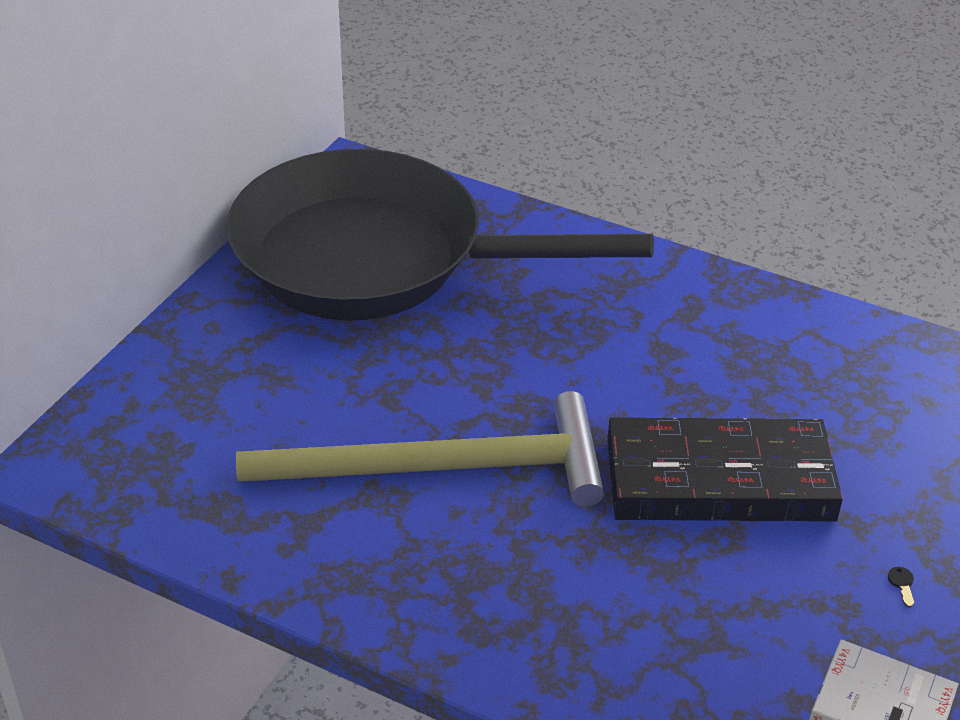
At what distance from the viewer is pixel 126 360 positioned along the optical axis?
1.388 meters

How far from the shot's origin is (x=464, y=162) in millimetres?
2847

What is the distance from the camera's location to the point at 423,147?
288.1 cm

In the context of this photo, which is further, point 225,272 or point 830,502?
point 225,272

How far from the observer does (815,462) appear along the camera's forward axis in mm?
1267

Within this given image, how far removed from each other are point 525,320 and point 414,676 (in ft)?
1.364

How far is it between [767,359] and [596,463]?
0.227 m

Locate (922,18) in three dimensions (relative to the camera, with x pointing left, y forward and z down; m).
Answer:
(-0.936, 3.275, -0.722)

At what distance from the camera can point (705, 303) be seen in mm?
1462

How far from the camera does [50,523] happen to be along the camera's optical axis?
1.240 metres

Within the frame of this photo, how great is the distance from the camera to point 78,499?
126.1 centimetres

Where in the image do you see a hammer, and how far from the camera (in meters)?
[446,455], 1.275 meters

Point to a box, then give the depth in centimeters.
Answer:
[722, 469], 125.9 centimeters

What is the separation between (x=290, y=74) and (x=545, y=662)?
0.675 m

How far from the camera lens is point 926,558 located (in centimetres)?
122.8

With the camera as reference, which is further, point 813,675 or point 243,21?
point 243,21

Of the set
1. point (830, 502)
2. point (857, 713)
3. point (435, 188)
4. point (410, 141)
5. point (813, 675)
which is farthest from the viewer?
point (410, 141)

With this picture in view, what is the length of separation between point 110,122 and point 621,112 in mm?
1813

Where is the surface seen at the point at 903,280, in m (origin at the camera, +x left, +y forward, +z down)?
(-0.713, 2.608, -0.134)
